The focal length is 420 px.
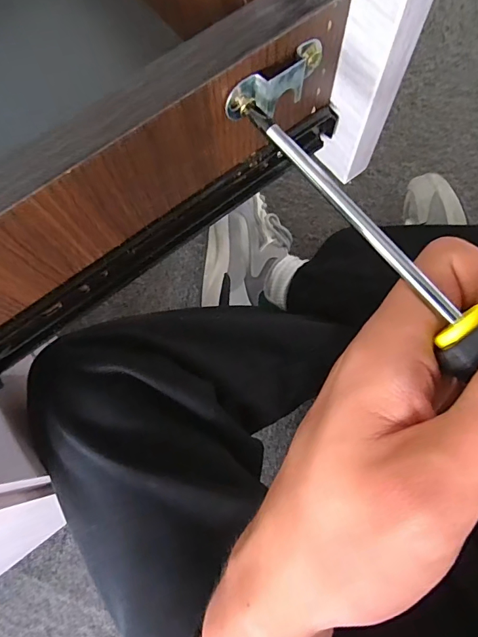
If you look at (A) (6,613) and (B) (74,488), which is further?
(A) (6,613)

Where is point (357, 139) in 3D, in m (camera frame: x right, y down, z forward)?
(0.053, -0.079, 0.184)

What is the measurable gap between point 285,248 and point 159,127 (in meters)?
0.440

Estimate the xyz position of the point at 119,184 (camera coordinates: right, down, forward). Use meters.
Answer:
(-0.040, -0.045, 0.140)

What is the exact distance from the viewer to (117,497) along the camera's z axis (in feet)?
0.948

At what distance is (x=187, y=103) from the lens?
130 mm

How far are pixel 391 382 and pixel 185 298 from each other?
525mm

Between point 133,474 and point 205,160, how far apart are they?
8.73 inches

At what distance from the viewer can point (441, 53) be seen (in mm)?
729

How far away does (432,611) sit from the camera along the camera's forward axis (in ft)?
1.047

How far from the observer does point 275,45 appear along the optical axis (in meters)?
0.135

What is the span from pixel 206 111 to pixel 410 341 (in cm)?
9.8

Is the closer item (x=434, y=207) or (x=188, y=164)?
(x=188, y=164)

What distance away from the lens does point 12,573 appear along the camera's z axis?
1.699 ft

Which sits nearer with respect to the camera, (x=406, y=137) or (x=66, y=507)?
(x=66, y=507)

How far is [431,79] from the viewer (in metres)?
0.716

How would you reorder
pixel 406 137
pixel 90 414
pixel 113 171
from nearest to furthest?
pixel 113 171 < pixel 90 414 < pixel 406 137

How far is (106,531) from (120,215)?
239 millimetres

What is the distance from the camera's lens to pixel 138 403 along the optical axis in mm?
295

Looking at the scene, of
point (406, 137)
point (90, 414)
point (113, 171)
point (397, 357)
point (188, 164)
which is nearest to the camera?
point (397, 357)

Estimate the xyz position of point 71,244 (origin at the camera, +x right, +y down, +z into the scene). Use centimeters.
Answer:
(-5.9, -2.6, 14.8)

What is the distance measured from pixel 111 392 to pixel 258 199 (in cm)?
37.4

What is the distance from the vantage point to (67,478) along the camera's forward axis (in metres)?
0.288
